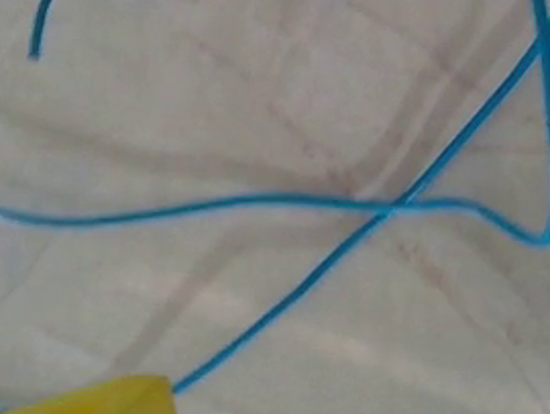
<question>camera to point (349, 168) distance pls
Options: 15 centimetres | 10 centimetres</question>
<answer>15 centimetres</answer>
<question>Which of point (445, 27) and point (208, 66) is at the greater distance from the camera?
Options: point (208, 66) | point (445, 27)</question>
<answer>point (208, 66)</answer>
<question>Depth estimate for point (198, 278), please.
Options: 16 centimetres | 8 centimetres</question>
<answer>16 centimetres</answer>
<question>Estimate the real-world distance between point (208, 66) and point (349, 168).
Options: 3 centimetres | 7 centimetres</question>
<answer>3 centimetres</answer>
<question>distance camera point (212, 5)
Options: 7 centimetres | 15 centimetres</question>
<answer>15 centimetres</answer>
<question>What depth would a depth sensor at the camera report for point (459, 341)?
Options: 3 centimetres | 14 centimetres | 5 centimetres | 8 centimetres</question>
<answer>14 centimetres</answer>
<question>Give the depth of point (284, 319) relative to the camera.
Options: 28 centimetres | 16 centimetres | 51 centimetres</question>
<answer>16 centimetres</answer>
